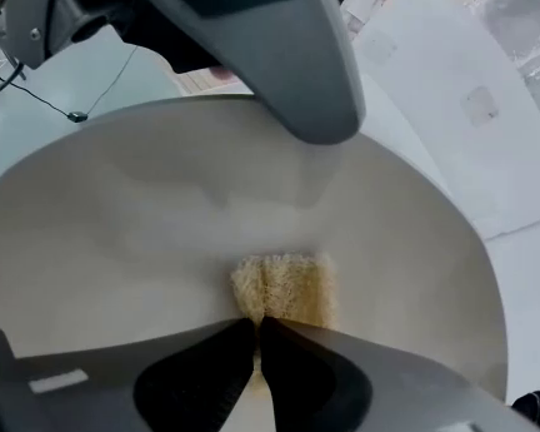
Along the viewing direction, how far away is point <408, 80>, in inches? 10.6 inches
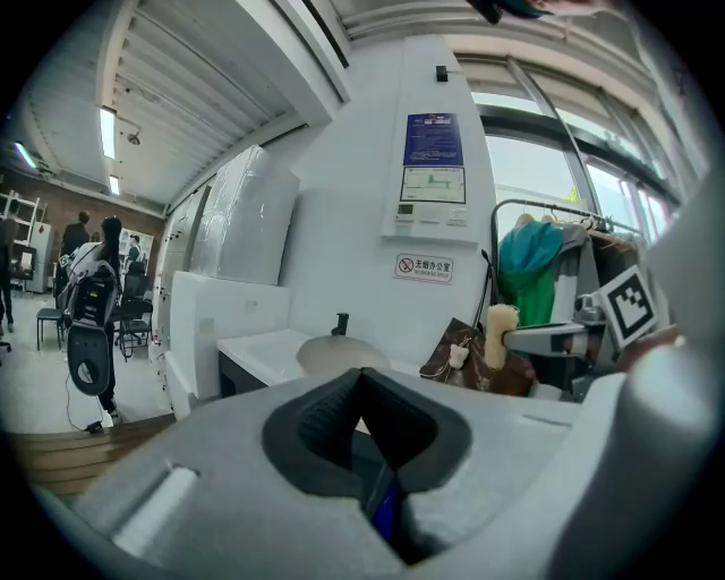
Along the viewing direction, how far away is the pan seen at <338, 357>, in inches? 24.4 inches
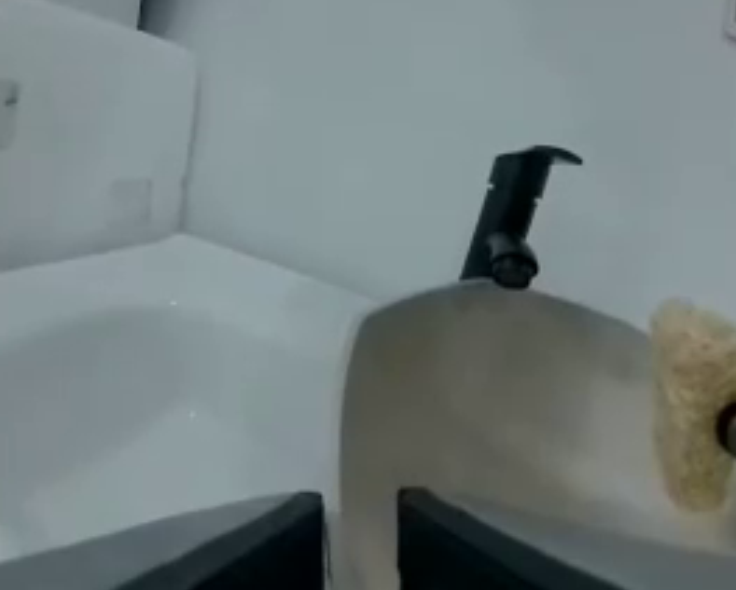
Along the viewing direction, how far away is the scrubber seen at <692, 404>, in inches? 5.3 inches
